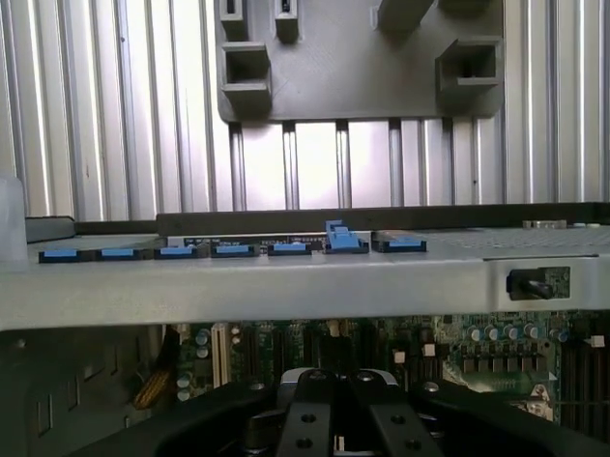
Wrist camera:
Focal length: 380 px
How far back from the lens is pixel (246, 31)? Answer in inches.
around 10.4 in

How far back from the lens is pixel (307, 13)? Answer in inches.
around 10.6 in

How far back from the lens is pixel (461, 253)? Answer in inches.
around 4.9 in

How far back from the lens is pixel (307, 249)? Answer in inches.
around 5.3 in

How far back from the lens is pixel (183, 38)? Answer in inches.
around 10.8 in

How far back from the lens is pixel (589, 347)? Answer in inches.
around 10.2 in

